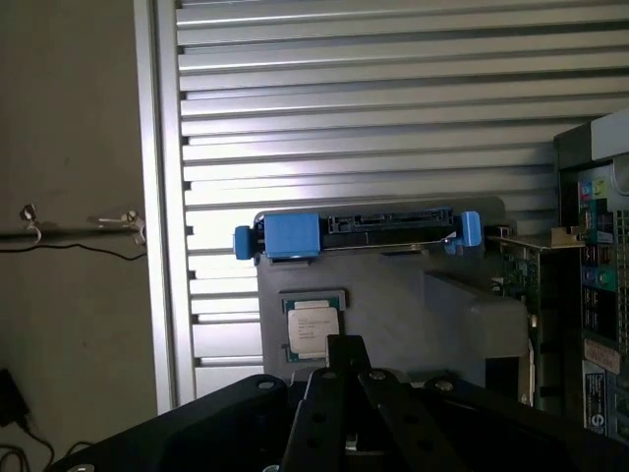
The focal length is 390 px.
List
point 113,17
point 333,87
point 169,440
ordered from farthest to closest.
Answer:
point 113,17, point 333,87, point 169,440

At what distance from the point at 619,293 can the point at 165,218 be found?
369mm

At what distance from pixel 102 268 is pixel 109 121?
459 millimetres

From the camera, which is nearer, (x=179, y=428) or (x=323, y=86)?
(x=179, y=428)

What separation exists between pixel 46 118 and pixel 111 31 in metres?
0.339

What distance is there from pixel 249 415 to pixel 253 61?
316 millimetres

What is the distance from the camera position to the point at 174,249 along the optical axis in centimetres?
34.6

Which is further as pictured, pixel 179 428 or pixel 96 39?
pixel 96 39

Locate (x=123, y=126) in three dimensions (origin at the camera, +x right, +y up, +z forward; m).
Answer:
(-0.591, 0.354, 1.190)

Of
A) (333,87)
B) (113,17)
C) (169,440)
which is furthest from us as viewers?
(113,17)

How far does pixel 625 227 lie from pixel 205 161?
12.99 inches

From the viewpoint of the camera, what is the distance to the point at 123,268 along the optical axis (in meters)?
1.190

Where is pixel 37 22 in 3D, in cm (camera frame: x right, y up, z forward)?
(-86.4, 68.3, 119.9)

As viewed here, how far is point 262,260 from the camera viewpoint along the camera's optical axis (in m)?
0.337

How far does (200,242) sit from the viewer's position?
0.345 m

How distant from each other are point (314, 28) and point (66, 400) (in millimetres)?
1373

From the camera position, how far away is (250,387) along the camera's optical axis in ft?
0.340

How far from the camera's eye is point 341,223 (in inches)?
7.37

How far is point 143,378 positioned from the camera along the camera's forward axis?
47.31 inches

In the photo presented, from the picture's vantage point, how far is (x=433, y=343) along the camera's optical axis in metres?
0.334

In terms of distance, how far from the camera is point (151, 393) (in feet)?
3.946

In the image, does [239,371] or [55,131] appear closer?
[239,371]

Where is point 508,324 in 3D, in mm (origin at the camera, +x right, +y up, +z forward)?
(99, -43, 195)
